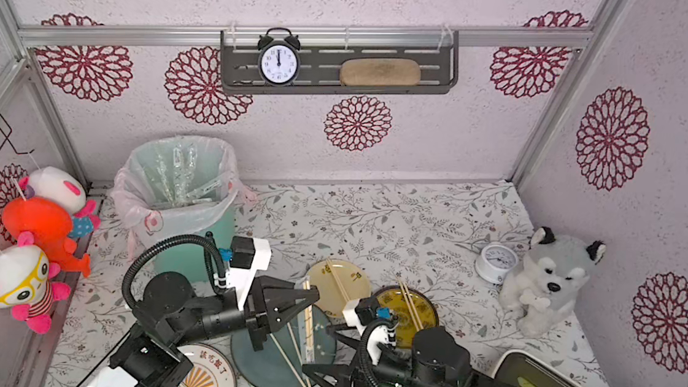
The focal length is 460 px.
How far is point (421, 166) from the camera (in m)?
1.261
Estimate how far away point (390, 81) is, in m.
0.917
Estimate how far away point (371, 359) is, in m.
0.650
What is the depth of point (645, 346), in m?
0.855
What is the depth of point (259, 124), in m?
1.142
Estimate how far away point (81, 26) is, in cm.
94.5
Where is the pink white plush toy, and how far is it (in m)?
(45, 181), 0.956 m
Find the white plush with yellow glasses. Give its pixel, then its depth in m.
(19, 276), 0.807 m
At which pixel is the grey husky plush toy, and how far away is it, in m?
(541, 291), 0.862 m
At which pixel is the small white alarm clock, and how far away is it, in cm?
(494, 262), 102.9 cm
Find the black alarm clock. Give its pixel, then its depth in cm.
(278, 49), 90.7 cm
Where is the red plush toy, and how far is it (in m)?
(36, 221), 0.901 m
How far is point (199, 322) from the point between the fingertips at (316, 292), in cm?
16.2
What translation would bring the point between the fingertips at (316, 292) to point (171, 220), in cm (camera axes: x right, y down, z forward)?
-24.7, -10.1, 20.5
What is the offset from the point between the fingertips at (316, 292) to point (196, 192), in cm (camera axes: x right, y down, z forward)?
-22.1, -15.9, 30.6
